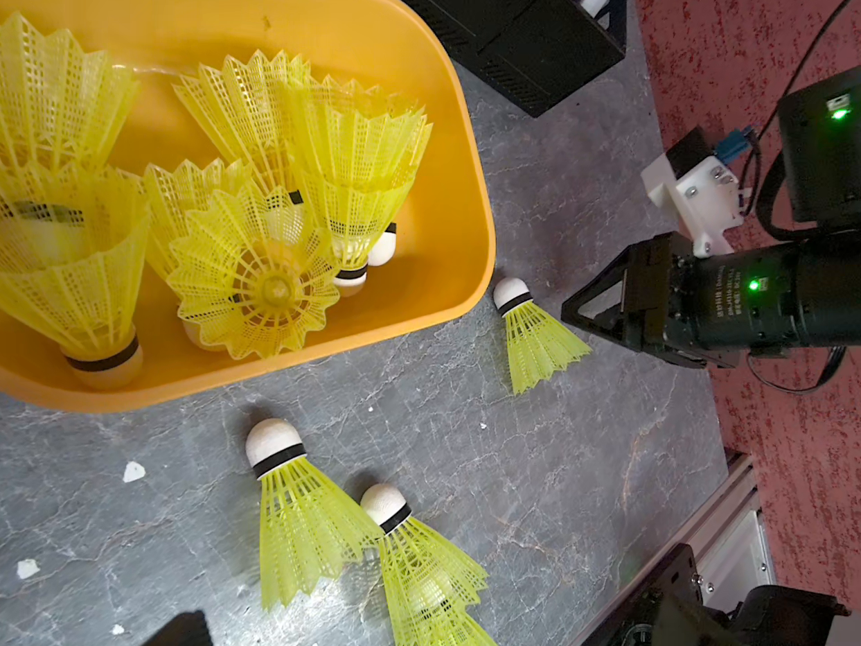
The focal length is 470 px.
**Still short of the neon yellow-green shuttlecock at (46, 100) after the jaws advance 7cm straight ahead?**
yes

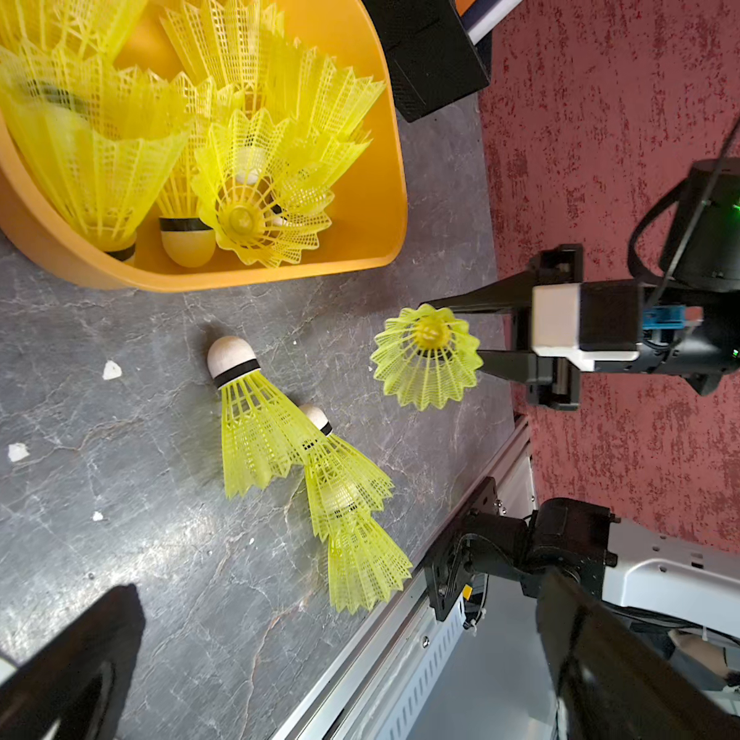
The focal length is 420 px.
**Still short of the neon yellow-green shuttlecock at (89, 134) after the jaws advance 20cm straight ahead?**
no

